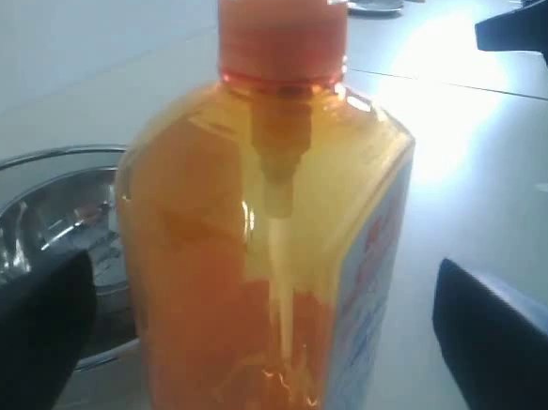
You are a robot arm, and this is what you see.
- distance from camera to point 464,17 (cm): 119.9
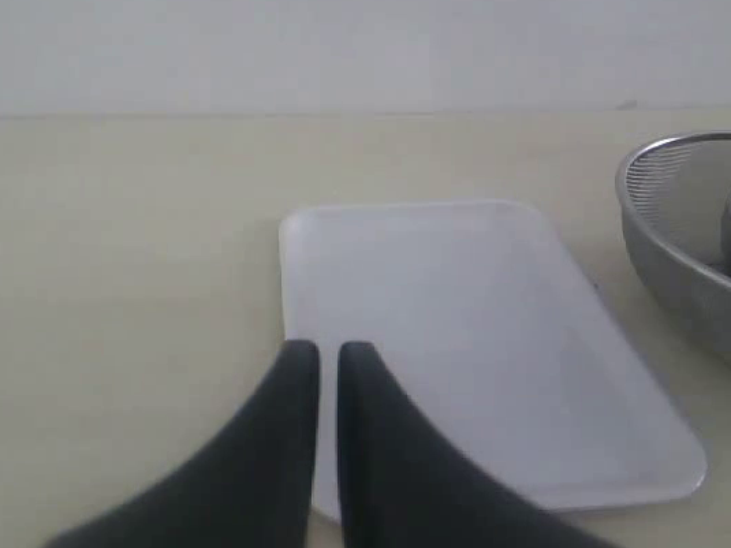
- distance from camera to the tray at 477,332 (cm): 40.9
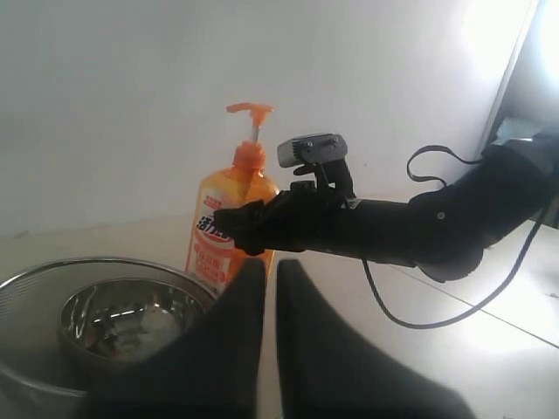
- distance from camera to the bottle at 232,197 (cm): 48.5
